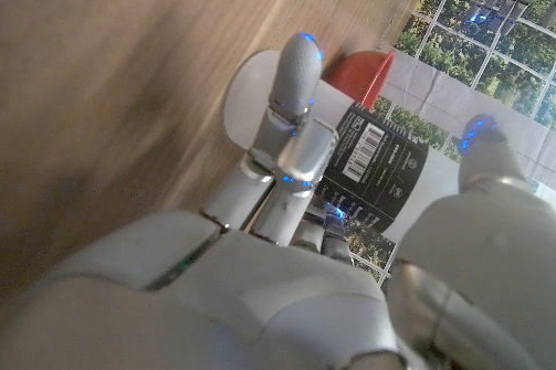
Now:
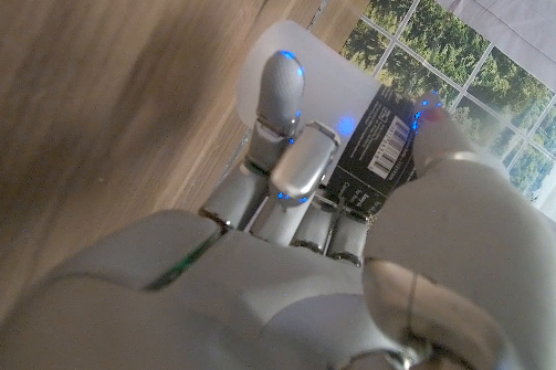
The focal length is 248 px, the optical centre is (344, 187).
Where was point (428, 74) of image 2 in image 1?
hidden
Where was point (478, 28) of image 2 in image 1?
[438, 123]
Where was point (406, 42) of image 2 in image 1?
hidden
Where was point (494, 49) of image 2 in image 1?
[453, 137]
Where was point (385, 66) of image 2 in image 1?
hidden
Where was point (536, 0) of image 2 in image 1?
[479, 101]
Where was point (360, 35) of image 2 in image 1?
hidden
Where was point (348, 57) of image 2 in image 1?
hidden
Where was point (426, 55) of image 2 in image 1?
hidden
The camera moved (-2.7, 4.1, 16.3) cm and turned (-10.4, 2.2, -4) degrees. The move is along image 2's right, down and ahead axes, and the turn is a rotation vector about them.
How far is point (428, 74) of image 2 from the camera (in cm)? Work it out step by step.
Match in image 1: hidden, so can't triangulate
Depth ≈ 58.3 cm
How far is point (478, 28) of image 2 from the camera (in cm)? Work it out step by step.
Match in image 1: (438, 123)
Lens distortion: small, but non-square pixels can throw off triangulation
Depth ≈ 57.2 cm
